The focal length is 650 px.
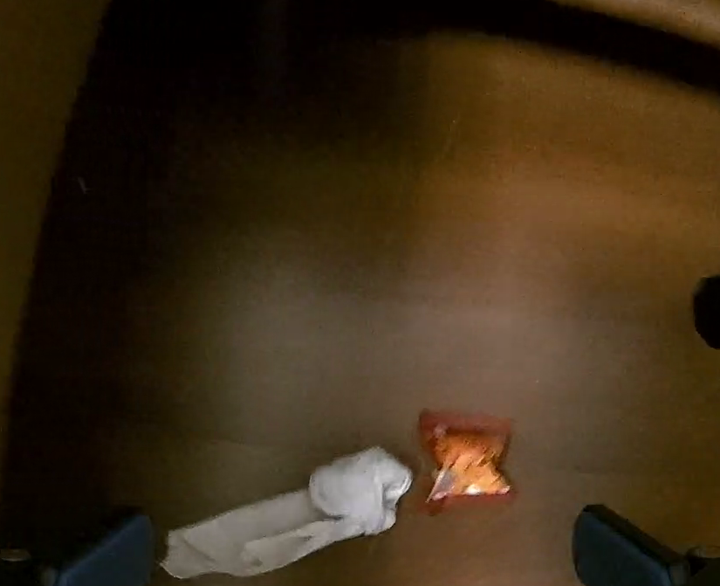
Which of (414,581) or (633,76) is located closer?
(414,581)

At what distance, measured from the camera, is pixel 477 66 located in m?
0.389

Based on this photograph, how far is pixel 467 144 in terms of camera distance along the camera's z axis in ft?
1.230

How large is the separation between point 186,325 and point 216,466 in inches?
2.89

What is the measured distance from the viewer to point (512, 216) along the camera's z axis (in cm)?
36.9

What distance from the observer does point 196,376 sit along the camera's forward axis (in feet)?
1.051

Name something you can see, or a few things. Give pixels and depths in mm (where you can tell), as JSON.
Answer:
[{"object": "orange wrapper", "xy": [465, 465]}, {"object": "twisted white tissue", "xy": [302, 518]}, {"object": "brown floor", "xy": [545, 316], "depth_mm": 356}]

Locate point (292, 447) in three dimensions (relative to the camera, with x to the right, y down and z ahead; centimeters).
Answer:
(-3.4, 7.7, 31.9)

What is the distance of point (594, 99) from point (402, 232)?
16.9 cm

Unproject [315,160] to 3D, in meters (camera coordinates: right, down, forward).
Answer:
(-0.025, -0.074, 0.357)

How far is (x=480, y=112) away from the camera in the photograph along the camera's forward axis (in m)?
0.382

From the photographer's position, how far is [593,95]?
400 mm

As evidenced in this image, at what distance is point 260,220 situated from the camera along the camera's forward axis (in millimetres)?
344

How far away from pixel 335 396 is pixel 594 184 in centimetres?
20.7

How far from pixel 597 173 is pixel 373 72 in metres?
0.151

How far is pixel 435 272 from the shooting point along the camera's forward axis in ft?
1.156
